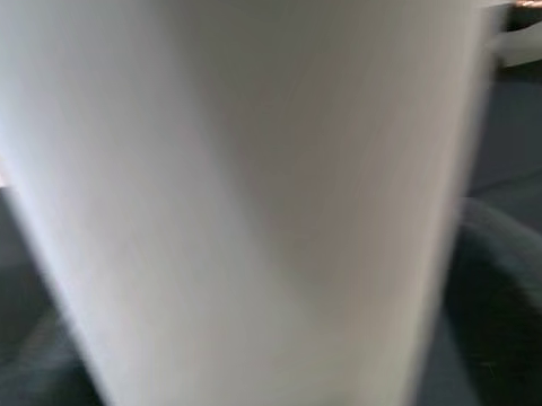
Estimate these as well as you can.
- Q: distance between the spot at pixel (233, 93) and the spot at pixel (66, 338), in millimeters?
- 41 mm
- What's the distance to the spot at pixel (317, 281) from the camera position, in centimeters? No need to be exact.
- 6 cm
